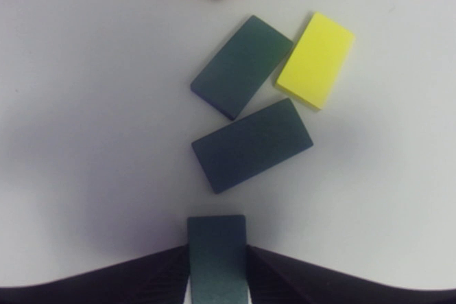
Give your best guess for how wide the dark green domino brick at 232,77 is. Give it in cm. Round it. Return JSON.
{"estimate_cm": 2}
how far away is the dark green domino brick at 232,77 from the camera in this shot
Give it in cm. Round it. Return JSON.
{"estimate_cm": 12}
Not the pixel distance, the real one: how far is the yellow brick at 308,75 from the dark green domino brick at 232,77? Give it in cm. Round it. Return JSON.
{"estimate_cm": 3}
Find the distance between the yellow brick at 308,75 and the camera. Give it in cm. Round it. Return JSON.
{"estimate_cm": 12}
